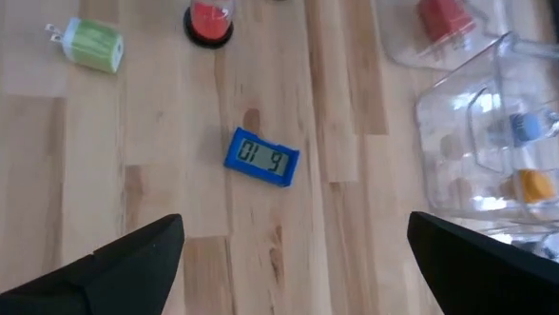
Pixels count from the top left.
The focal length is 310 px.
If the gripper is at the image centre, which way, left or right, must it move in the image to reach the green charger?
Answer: left
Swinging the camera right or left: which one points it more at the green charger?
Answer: left
